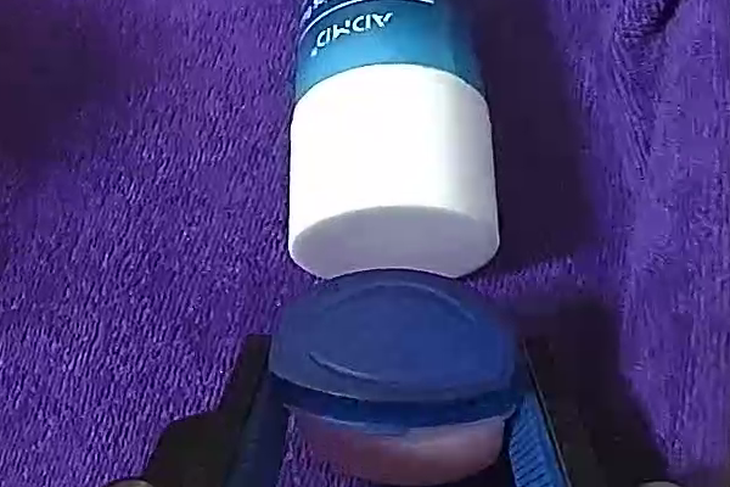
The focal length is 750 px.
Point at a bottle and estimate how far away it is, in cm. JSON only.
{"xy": [391, 111], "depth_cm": 11.7}
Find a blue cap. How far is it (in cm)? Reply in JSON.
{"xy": [391, 347], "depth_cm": 10.1}
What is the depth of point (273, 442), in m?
0.095
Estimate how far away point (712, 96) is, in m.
0.122
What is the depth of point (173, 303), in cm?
14.0
